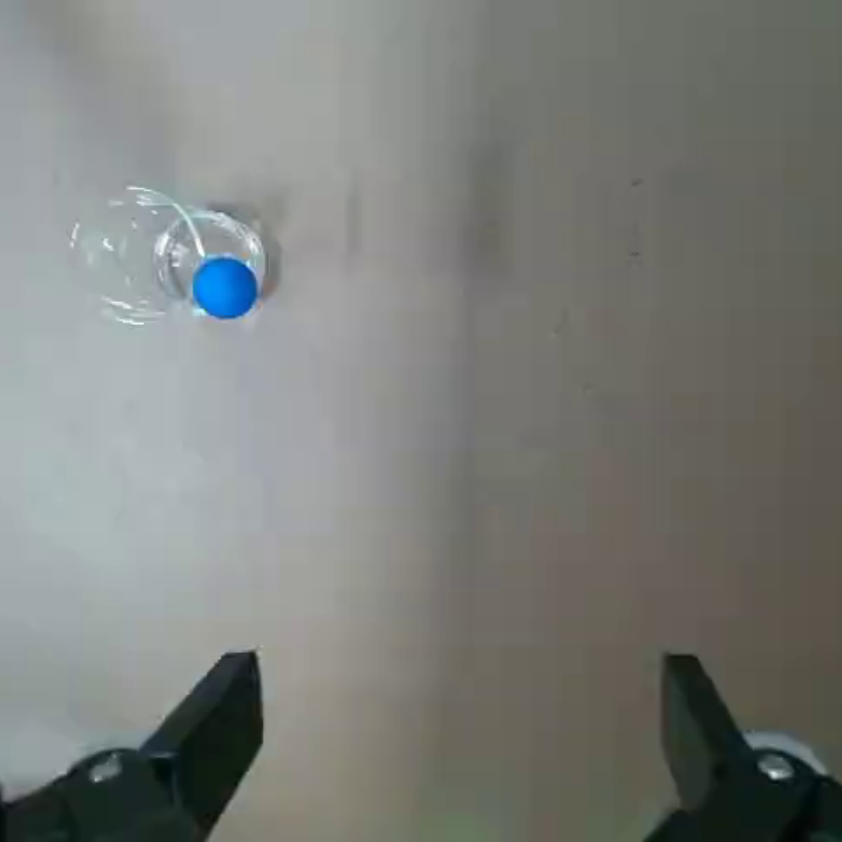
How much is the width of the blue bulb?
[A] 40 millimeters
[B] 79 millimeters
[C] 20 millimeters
A

